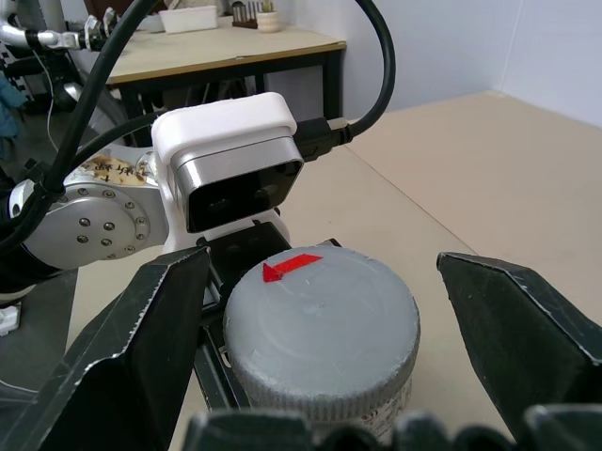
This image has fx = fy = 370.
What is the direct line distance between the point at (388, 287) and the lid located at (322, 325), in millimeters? 22 mm
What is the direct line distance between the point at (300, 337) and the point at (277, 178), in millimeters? 60 mm
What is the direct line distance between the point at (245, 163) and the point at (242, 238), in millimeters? 55 mm
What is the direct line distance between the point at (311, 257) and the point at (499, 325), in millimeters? 53 mm
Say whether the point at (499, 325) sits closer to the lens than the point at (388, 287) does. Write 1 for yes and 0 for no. 1
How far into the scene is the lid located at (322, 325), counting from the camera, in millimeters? 92 mm
